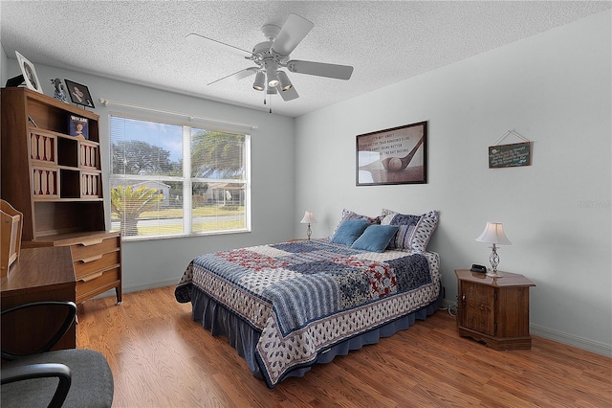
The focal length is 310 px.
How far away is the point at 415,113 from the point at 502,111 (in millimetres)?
943

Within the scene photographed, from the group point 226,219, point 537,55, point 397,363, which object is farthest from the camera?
point 226,219

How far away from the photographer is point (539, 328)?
2723 millimetres

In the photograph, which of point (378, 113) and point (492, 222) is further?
point (378, 113)

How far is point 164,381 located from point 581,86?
12.6ft

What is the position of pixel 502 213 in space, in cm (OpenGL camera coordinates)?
(187, -9, -293)

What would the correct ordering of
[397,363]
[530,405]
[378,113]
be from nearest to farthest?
[530,405]
[397,363]
[378,113]

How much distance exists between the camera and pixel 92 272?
311 cm

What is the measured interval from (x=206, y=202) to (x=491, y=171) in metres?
3.66

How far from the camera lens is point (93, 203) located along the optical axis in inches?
138

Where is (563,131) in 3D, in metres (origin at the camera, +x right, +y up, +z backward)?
(2.15, 0.60, -2.57)

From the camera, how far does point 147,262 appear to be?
4008 mm

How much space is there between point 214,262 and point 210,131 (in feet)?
7.81

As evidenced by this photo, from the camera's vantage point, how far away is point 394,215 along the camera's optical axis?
3740 millimetres

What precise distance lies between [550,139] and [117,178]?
4.58 m

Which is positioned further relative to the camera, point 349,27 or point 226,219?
point 226,219

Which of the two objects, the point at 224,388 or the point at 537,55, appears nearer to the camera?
the point at 224,388

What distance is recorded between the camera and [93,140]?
344 cm

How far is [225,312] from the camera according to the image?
2.58 m

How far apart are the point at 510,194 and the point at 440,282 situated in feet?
3.68

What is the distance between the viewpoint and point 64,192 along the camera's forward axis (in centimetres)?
326

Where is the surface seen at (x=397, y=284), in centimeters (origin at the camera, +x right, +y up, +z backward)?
(83, -74, -281)

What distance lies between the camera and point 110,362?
2258 millimetres
